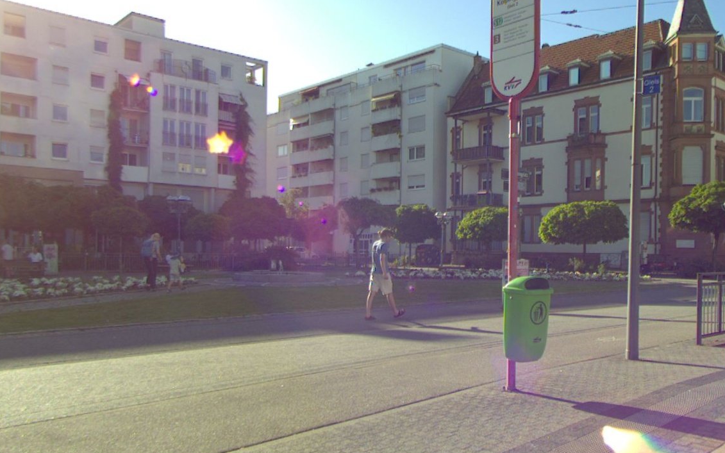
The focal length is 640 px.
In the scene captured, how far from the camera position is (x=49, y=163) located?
48.4 meters

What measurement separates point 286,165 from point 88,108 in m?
31.9

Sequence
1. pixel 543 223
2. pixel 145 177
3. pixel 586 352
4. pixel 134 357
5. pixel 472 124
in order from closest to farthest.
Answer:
pixel 586 352 < pixel 134 357 < pixel 543 223 < pixel 145 177 < pixel 472 124

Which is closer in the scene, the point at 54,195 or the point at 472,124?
the point at 54,195

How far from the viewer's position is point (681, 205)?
35.2 meters

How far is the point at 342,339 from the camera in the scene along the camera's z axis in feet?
32.5

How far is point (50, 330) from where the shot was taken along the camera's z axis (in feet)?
34.7

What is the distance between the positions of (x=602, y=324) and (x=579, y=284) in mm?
12851

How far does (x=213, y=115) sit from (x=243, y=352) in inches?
1986

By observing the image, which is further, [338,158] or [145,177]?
[338,158]

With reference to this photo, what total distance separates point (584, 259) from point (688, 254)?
8512 millimetres

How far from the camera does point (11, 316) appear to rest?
12.2 meters

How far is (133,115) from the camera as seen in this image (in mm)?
54116

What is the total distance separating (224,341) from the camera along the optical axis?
396 inches

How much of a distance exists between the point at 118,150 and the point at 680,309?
4599cm

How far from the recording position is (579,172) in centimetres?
4831

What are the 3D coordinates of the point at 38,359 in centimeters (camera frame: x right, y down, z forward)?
(-431, 170, 844)

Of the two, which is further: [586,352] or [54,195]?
[54,195]

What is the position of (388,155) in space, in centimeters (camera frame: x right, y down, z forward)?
(279, -716, 6700)

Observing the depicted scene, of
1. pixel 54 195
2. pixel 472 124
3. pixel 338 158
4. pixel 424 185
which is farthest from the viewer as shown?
pixel 338 158

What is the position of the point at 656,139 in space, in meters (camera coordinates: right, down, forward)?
(20.42, -5.84, 44.34)

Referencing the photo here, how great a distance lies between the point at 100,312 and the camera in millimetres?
13106

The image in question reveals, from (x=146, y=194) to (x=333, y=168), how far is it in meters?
27.9
